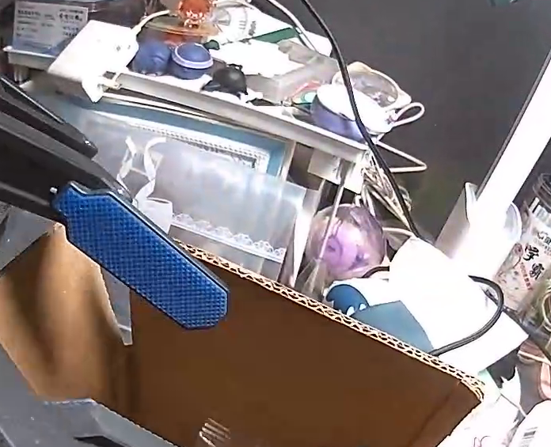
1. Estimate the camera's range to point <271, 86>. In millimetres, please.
362 mm.
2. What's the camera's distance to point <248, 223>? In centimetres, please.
32.7 cm.
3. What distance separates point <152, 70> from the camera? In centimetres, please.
35.8 cm.
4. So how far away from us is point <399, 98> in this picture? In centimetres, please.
38.5 cm.
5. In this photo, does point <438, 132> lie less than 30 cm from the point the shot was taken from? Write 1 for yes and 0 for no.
0
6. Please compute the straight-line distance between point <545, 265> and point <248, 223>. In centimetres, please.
28.5 cm.
